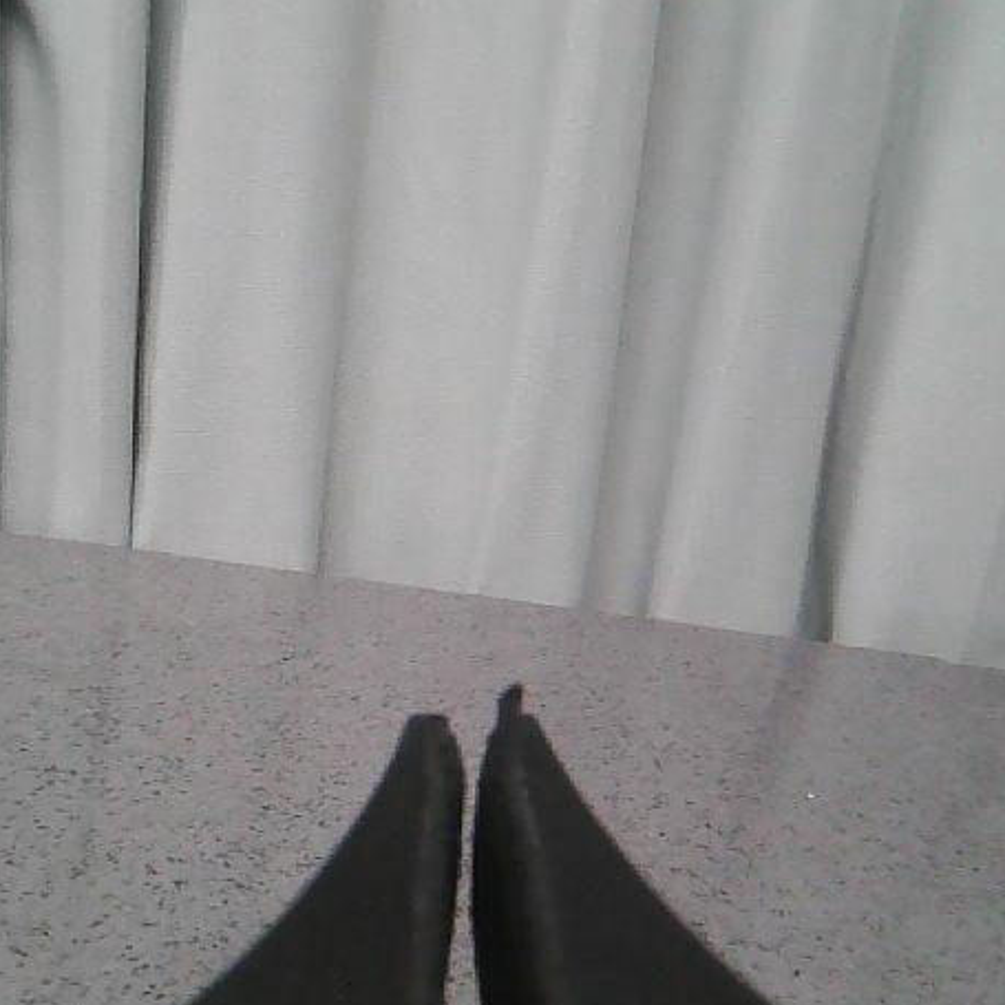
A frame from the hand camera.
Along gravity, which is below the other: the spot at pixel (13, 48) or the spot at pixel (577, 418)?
It's the spot at pixel (577, 418).
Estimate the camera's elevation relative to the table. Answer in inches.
The camera is at 8.2 inches.
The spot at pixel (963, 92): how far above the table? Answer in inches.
It's 12.5 inches up.
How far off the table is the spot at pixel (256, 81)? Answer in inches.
It's 10.4 inches up.
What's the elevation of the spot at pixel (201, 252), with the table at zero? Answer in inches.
Its height is 6.8 inches.
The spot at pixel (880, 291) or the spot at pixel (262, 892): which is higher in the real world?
The spot at pixel (880, 291) is higher.
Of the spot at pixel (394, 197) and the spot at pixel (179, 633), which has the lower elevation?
The spot at pixel (179, 633) is lower.
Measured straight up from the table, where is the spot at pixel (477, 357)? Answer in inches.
Its height is 5.4 inches.
